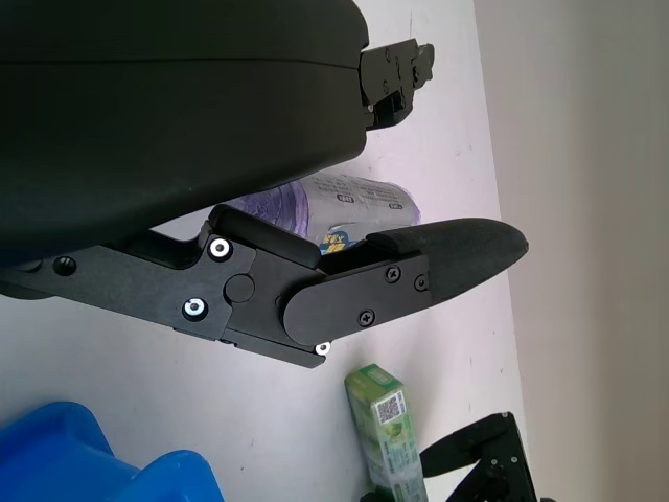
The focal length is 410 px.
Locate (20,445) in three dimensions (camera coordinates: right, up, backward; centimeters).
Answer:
(-9.4, -5.9, -12.2)

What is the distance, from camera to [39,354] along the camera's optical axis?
0.442ft

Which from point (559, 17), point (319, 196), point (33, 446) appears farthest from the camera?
point (559, 17)

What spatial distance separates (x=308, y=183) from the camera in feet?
0.572

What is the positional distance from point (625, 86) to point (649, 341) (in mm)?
276

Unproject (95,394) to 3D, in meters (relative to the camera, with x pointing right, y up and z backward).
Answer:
(-0.086, -0.053, -0.147)

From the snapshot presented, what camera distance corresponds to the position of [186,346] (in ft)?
0.571

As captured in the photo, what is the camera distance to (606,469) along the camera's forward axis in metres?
0.525

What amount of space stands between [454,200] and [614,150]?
0.602 feet

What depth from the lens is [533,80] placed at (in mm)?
419

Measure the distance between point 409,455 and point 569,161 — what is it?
0.349m

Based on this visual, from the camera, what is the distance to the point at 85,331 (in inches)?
5.73

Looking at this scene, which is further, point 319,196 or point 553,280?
point 553,280

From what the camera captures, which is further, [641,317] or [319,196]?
[641,317]

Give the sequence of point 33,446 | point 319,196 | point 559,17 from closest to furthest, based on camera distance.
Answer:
point 33,446 → point 319,196 → point 559,17

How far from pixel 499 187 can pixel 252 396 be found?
376 mm

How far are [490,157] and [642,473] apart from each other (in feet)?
1.439

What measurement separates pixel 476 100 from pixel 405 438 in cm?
33.6

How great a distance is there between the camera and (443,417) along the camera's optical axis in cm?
34.5

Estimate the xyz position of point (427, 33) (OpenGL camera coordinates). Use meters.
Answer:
(0.079, 0.180, -0.343)

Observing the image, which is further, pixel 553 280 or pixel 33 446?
pixel 553 280

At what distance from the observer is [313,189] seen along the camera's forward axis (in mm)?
174

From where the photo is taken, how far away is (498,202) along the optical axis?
464 millimetres
